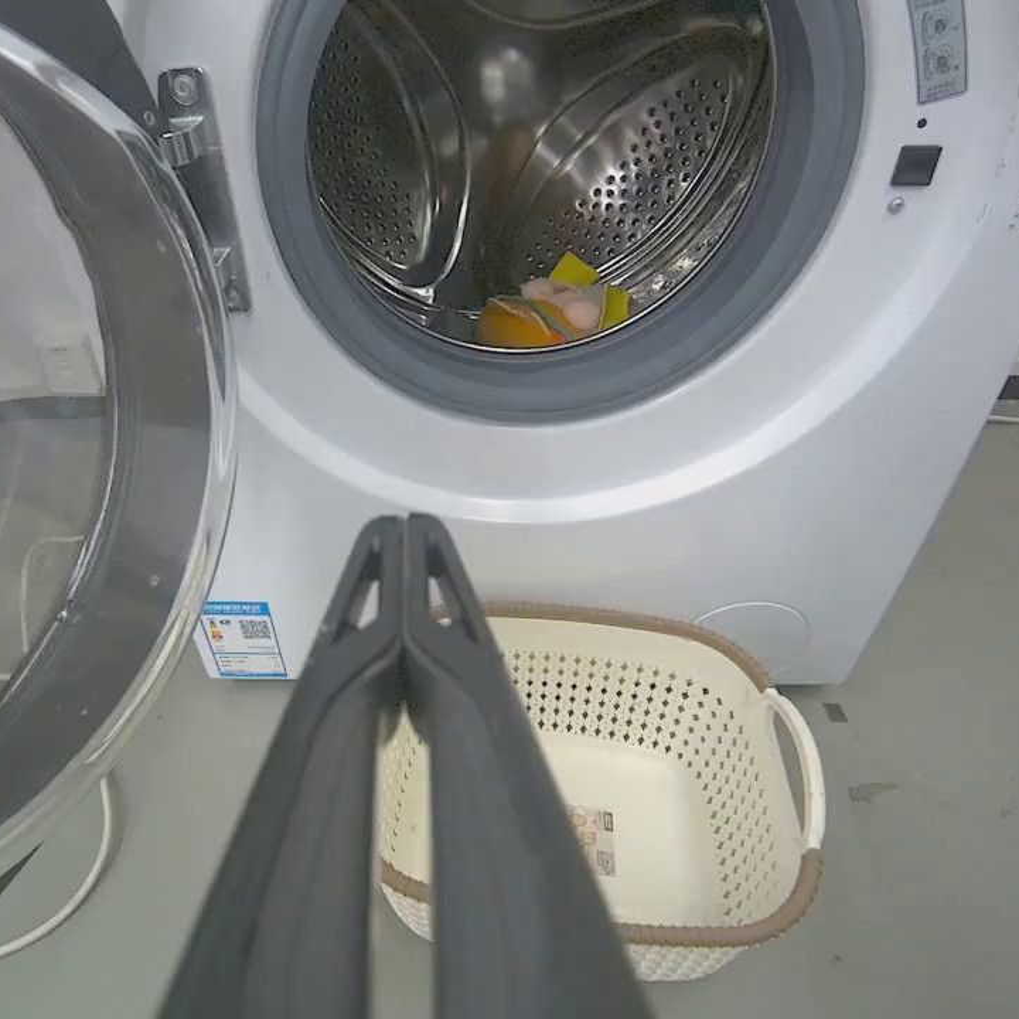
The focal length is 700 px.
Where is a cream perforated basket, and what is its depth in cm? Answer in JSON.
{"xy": [653, 702], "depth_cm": 60.3}
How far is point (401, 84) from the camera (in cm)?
70.4
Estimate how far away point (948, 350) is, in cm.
43.3
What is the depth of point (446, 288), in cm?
84.3
